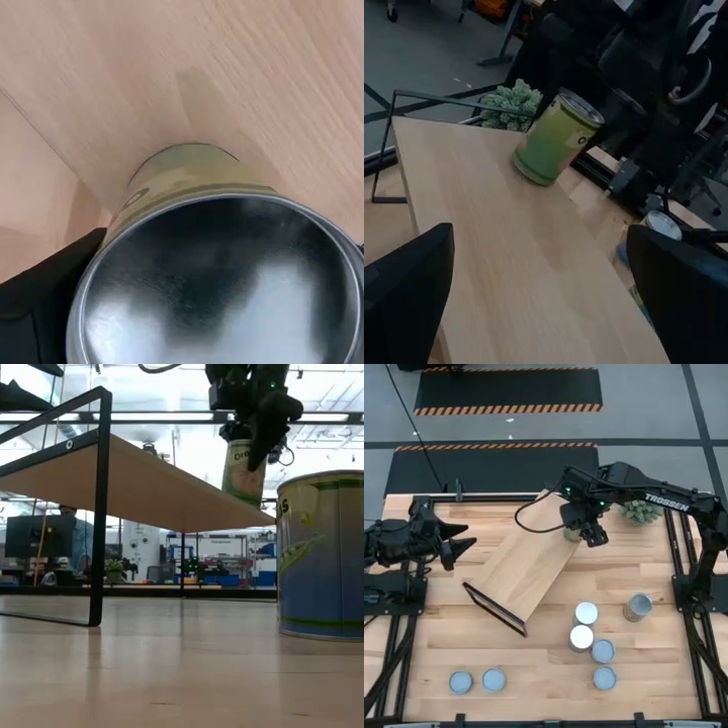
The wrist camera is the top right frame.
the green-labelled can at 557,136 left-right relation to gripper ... Right
